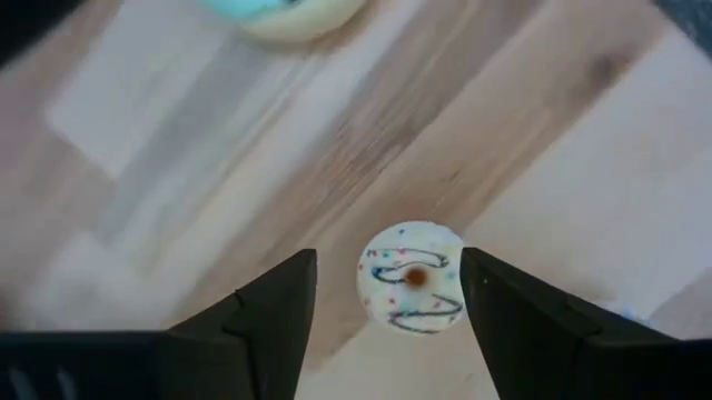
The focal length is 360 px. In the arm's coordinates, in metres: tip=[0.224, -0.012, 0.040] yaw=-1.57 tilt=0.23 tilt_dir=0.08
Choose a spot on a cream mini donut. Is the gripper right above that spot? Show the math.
Cream mini donut: pixel (412, 291)
Spot straight below the gripper: (385, 239)
Gap right in the image ≈ 0.010 m
Gap up in the image ≈ -0.019 m
Image right, in the arm's axes = (cos(yaw), sin(yaw)) = (cos(-1.57), sin(-1.57)) = (0.001, -1.000)
Image up, in the arm's axes = (-sin(yaw), cos(yaw)) = (1.000, 0.001)
Move = gap right × image right + gap up × image up = 0.010 × (0.001, -1.000) + (-0.019) × (1.000, 0.001) = (-0.019, -0.010) m
Target = tip + move = (0.224, -0.012) + (-0.019, -0.010) = (0.205, -0.022) m
Distance to move = √((-0.019)² + (-0.010)²) = 0.021 m
Lined up (within 0.02 m)? 0.021 ≥ 0.02, so no
